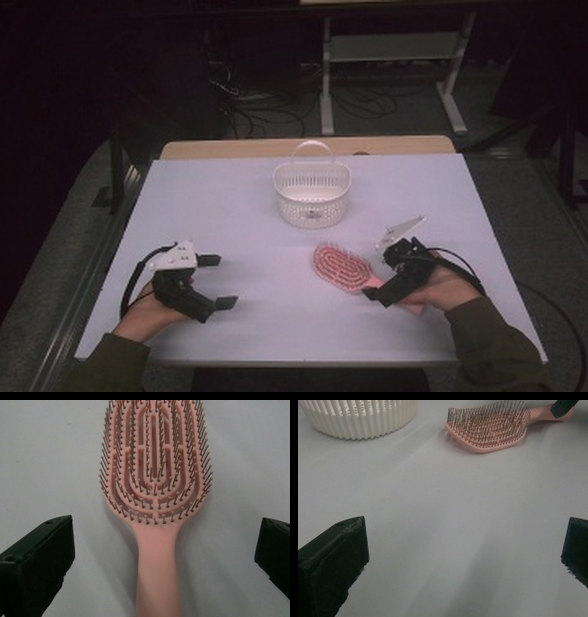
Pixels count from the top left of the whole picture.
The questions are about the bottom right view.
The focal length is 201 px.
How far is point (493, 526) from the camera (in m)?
0.185
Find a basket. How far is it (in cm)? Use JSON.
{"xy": [360, 417], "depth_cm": 21.7}
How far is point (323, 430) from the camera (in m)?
0.233
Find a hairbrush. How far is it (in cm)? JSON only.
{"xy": [488, 425], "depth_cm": 27.6}
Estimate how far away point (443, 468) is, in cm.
22.8
